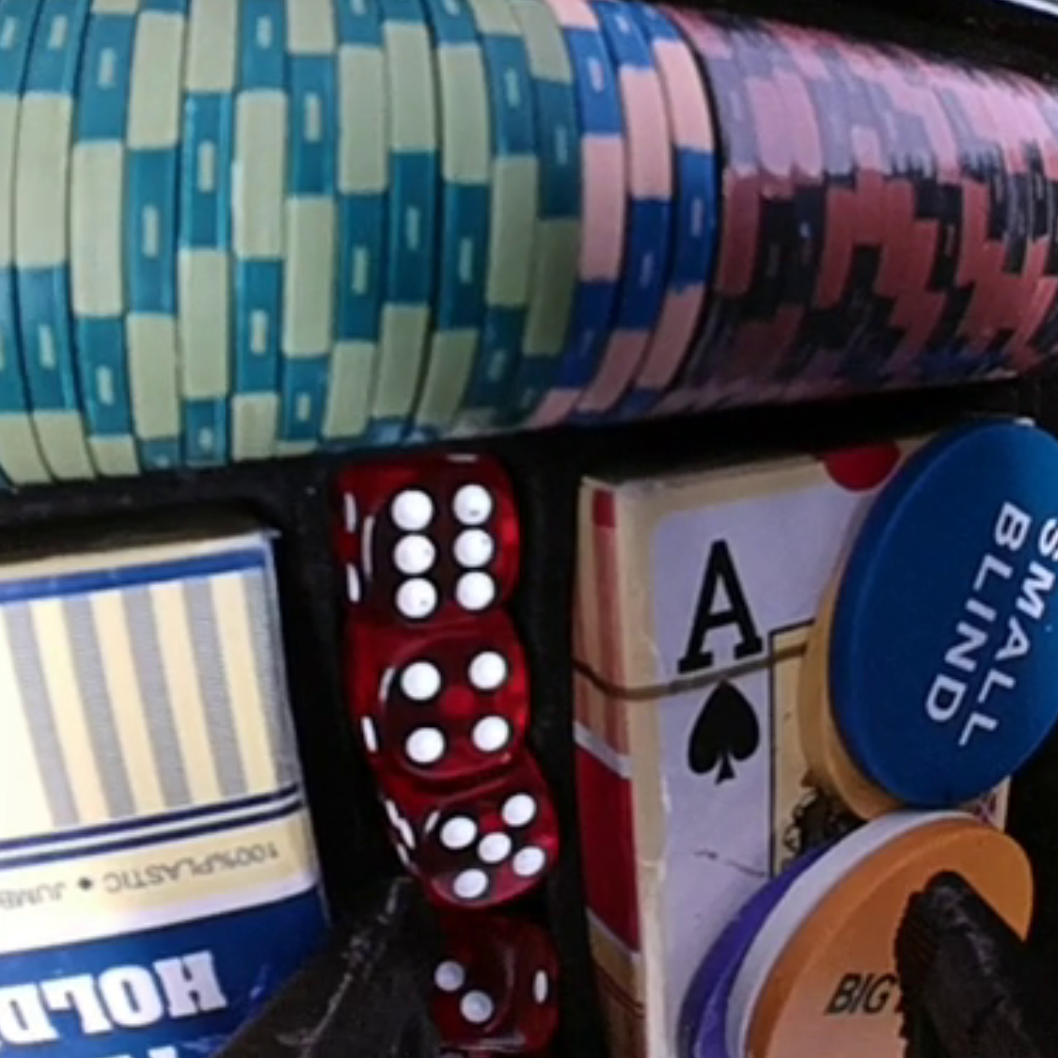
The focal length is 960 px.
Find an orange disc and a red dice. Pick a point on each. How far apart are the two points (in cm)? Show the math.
Orange disc: at (822, 1039), depth ≈ 9.7 cm
Red dice: at (427, 526), depth ≈ 8.6 cm
Gap in the image plane ≈ 7.7 cm
Depth gap = 9.7 - 8.6 = 1.1 cm
Total distance = sqrt(gap in the image plane^2 + depth gap^2) = sqrt(7.7^2 + 1.1^2) = 7.8 cm
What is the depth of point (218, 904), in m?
0.07
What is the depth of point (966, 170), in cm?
8.5
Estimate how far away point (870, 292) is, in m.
0.08
